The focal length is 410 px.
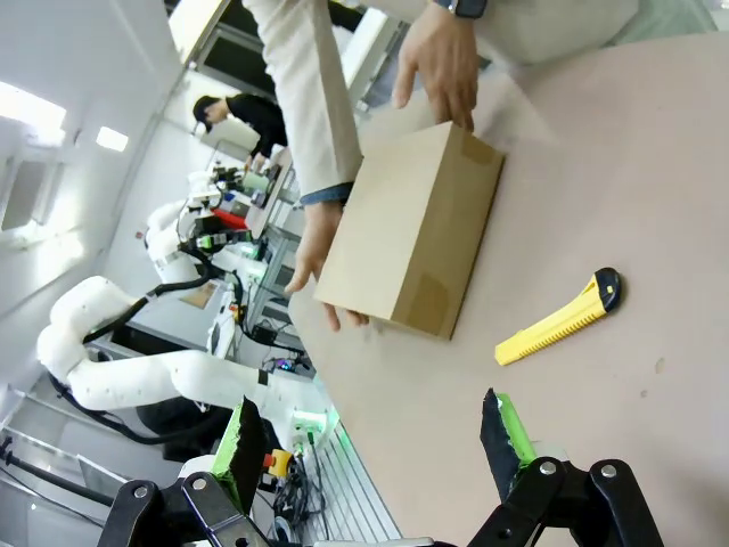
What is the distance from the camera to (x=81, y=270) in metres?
4.24

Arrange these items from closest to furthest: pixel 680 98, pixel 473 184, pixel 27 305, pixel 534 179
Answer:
pixel 680 98, pixel 534 179, pixel 473 184, pixel 27 305

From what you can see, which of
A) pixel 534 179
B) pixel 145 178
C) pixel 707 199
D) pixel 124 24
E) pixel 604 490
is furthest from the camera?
pixel 145 178

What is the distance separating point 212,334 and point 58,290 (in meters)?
2.20

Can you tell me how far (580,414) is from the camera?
28.3cm

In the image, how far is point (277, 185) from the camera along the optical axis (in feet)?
7.01

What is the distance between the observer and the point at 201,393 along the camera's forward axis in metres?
0.81

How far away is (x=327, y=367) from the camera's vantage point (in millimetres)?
758

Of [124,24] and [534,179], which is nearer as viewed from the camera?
[534,179]

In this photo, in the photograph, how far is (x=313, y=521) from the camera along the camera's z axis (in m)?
0.86

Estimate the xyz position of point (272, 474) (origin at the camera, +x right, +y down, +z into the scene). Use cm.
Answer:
(-25.4, 52.8, 104.8)

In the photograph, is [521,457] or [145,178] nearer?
[521,457]

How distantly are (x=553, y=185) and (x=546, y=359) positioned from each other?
0.19m

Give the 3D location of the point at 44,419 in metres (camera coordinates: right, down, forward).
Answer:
(-2.790, 1.188, 2.705)

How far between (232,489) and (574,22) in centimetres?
59.8

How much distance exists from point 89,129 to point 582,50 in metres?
3.88

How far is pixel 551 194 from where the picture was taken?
397 mm

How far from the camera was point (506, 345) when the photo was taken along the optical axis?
1.239ft

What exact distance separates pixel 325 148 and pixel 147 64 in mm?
4312

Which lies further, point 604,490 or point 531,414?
point 531,414

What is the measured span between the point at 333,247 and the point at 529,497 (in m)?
0.53

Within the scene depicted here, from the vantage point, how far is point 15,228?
2186mm

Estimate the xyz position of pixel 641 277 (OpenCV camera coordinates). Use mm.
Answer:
(216, -5, 273)
